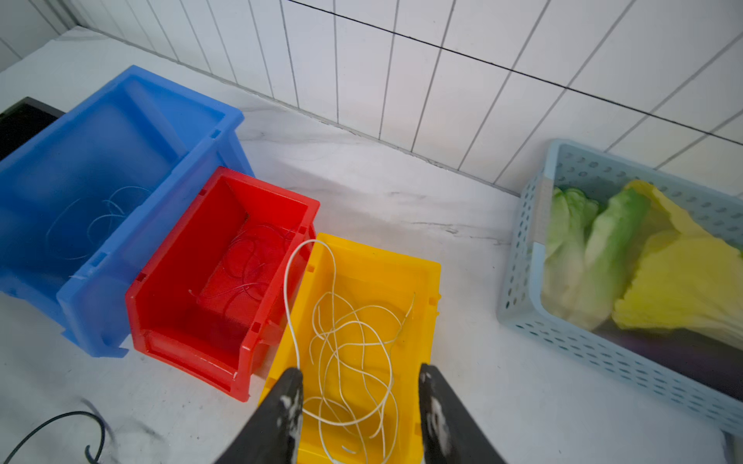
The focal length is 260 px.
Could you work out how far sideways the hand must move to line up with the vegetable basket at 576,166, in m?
It comes to 0.256 metres right.
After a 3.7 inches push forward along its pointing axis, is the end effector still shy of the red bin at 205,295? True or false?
True
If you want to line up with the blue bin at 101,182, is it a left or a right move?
Left, judging by the image.
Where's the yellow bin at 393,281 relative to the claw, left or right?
Right, that's it.
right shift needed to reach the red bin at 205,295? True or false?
False
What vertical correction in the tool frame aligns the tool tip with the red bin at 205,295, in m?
It's 0.104 metres down.
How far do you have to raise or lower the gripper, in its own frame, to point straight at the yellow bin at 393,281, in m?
It's 0.079 metres down.
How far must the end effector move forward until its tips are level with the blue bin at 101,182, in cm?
That'd be 22.8 centimetres.
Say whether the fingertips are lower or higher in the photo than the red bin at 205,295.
The fingertips are lower in the photo.
